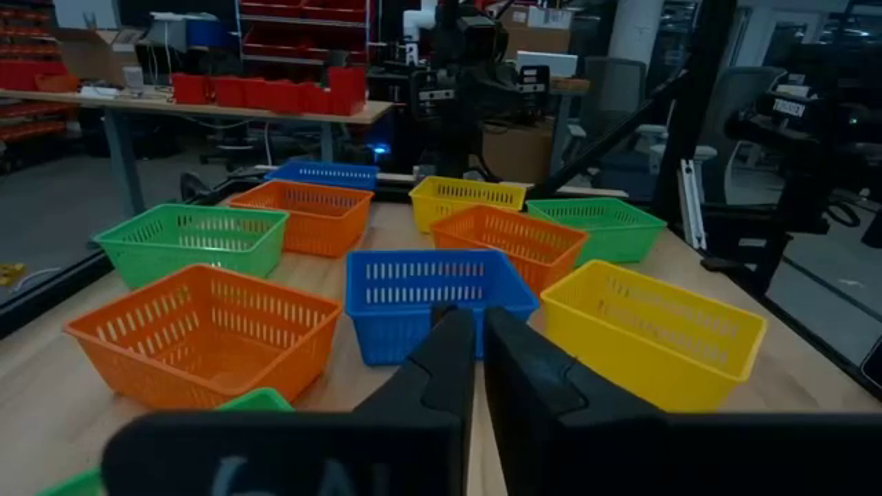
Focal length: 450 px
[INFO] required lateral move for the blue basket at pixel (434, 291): Left.
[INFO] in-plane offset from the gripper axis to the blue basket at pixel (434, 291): Left 2.1 cm, down 14.3 cm.
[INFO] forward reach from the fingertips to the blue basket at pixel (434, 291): 33.2 cm.
